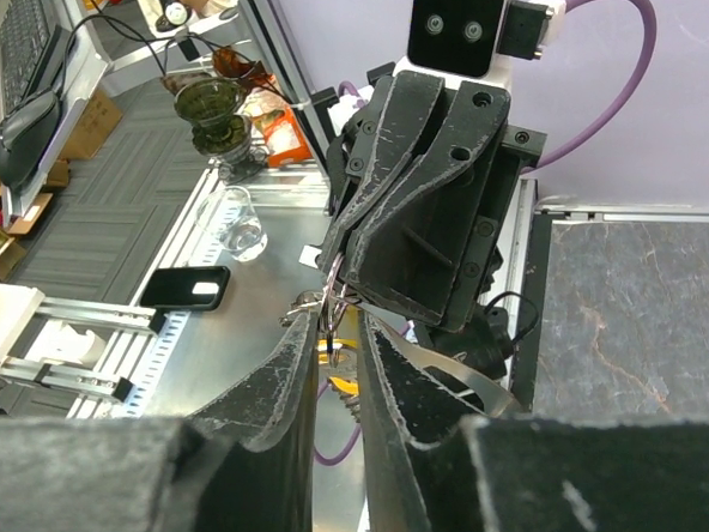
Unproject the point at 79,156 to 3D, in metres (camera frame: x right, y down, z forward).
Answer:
(-1.500, -0.599, 2.768)

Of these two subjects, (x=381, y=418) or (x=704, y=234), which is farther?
(x=704, y=234)

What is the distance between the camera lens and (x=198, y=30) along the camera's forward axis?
616 mm

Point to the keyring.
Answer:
(327, 296)

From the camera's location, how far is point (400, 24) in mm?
585

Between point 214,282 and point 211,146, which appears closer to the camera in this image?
point 214,282

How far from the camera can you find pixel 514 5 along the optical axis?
0.739ft

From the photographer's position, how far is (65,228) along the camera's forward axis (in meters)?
2.426

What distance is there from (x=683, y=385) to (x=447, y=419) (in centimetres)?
56.4

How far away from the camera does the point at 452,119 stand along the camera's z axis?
0.203 m

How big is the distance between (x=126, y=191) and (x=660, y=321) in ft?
7.863

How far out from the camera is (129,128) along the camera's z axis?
2.799 m

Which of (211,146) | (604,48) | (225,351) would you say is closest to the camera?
(604,48)

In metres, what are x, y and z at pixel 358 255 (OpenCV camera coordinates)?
(0.001, -0.003, 0.139)

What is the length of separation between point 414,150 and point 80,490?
178 millimetres

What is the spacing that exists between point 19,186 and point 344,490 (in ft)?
1.498

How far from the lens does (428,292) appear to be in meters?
0.202

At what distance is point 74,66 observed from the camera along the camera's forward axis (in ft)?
1.595
